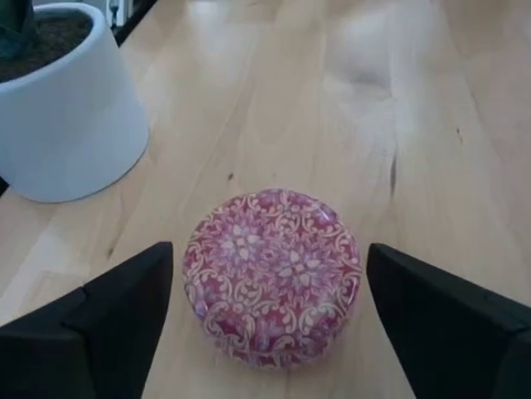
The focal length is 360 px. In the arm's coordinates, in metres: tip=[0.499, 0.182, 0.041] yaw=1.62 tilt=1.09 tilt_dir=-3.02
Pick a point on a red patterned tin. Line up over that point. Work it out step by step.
Red patterned tin: at (272, 273)
Where the gripper would land: (275, 260)
Error right in the image ≈ -0.001 m
Error up in the image ≈ -0.003 m
Image right, in the arm's axes = (cos(yaw), sin(yaw)) = (cos(1.62), sin(1.62)) = (-0.049, 0.999)
Image up, in the arm's axes = (-sin(yaw), cos(yaw)) = (-0.999, -0.049)
Move = error right × image right + error up × image up = -0.001 × (-0.049, 0.999) + (-0.003) × (-0.999, -0.049) = (0.003, -0.001) m
New position = tip + move = (0.499, 0.182) + (0.003, -0.001) = (0.502, 0.181) m
Distance to move = √(0.003² + (-0.001)²) = 0.003 m
Lined up before moving (within 0.02 m)? 0.003 < 0.02, so yes
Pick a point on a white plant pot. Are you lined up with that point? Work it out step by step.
White plant pot: at (44, 105)
Where the gripper would land: (275, 260)
Error right in the image ≈ -0.102 m
Error up in the image ≈ 0.084 m
Image right, in the arm's axes = (cos(yaw), sin(yaw)) = (cos(1.62), sin(1.62)) = (-0.049, 0.999)
Image up, in the arm's axes = (-sin(yaw), cos(yaw)) = (-0.999, -0.049)
Move = error right × image right + error up × image up = -0.102 × (-0.049, 0.999) + 0.084 × (-0.999, -0.049) = (-0.079, -0.106) m
New position = tip + move = (0.499, 0.182) + (-0.079, -0.106) = (0.420, 0.076) m
Distance to move = √((-0.079)² + (-0.106)²) = 0.132 m
Lined up (within 0.02 m)? 0.132 ≥ 0.02, so no
